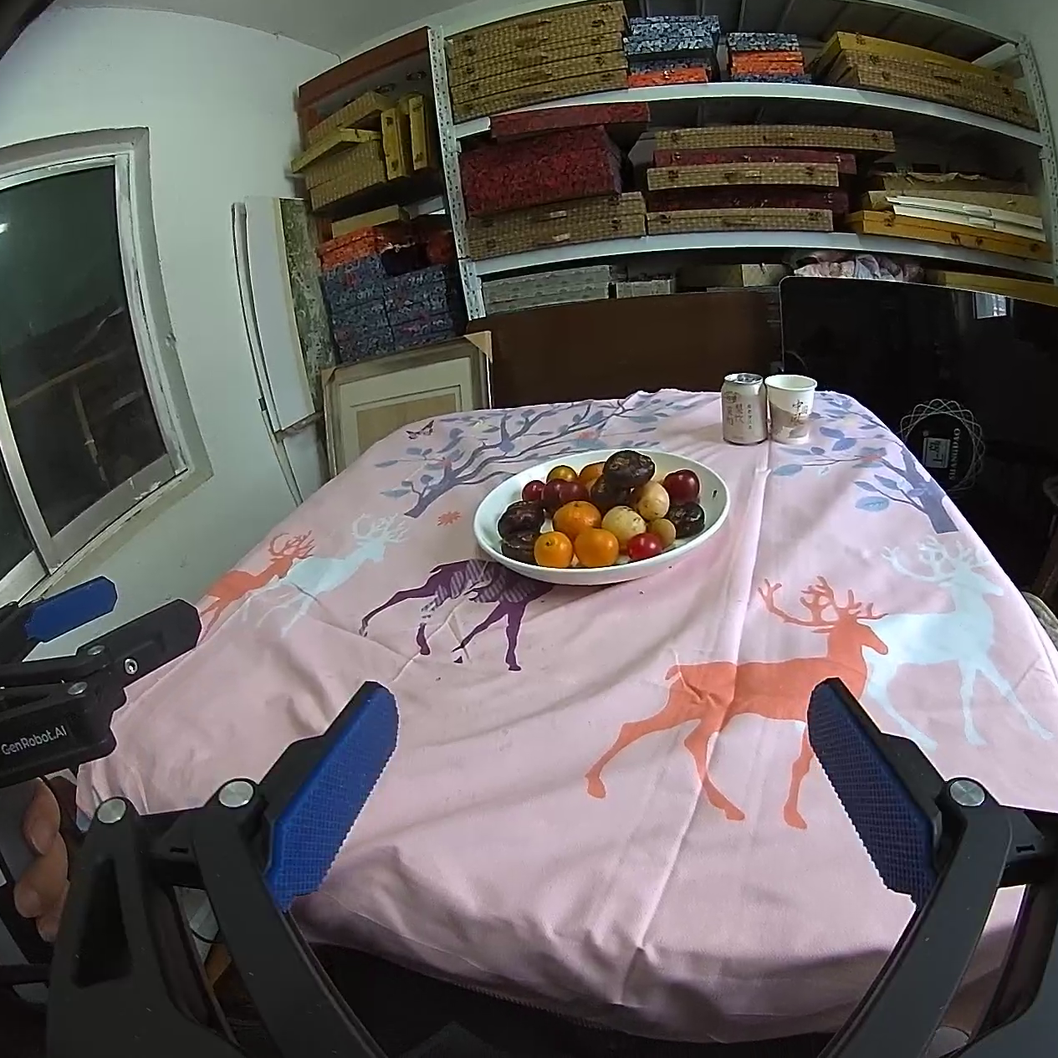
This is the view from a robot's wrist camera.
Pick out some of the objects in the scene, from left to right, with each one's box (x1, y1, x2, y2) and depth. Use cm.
1. framed picture: [323, 338, 489, 476]; 155.3 cm
2. blue patterned box: [331, 300, 395, 363]; 160.2 cm
3. red box: [460, 126, 622, 216]; 111.6 cm
4. red box: [490, 103, 651, 140]; 101.0 cm
5. orange fruit: [534, 532, 573, 569]; 44.4 cm
6. orange fruit: [552, 500, 601, 540]; 47.6 cm
7. orange fruit: [574, 528, 620, 568]; 44.3 cm
8. red cherry tomato: [627, 532, 663, 560]; 44.6 cm
9. red box: [646, 186, 849, 216]; 117.5 cm
10. red box: [653, 147, 857, 174]; 107.6 cm
11. red cherry tomato: [662, 469, 701, 503]; 52.5 cm
12. beverage can: [721, 373, 768, 445]; 65.6 cm
13. white paper cup: [765, 374, 817, 443]; 63.4 cm

